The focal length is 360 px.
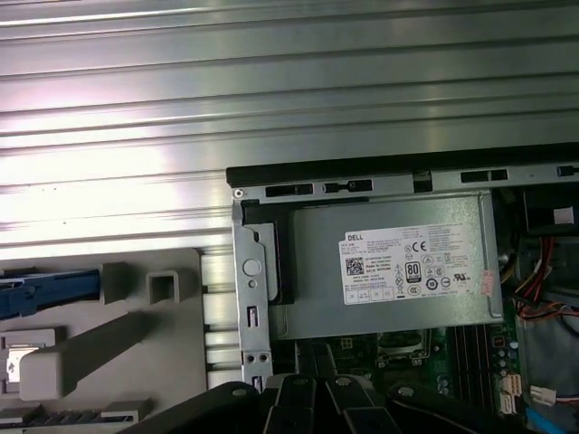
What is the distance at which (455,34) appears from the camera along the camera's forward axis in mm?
379

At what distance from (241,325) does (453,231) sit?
0.135 metres

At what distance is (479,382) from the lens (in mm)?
340

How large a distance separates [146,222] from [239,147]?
4.95 inches

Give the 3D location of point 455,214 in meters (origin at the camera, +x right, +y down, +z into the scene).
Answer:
(0.099, -0.004, 0.212)

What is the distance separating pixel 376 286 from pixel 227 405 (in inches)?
5.24

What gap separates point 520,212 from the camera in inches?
8.57

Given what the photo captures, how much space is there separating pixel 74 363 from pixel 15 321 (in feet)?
0.594

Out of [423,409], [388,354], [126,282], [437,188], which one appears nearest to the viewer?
[423,409]

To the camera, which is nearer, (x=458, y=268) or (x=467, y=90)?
(x=458, y=268)

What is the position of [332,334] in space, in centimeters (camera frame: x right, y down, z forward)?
(2.5, 6.6, 21.0)

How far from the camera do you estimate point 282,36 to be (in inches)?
15.02

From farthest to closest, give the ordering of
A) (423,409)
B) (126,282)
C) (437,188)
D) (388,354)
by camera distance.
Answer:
(126,282) > (388,354) > (437,188) > (423,409)

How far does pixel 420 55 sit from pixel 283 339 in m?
0.332

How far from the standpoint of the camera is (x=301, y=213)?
0.211 meters

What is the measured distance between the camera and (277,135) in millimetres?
377

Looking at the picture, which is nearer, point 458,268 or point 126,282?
point 458,268

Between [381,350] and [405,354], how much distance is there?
0.93 inches

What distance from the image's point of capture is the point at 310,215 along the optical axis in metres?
0.211

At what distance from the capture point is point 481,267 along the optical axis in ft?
0.690

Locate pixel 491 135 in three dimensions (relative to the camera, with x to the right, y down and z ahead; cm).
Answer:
(21.3, -9.2, 37.4)

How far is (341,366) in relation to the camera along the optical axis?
34.5cm

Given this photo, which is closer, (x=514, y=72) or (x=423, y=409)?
(x=423, y=409)
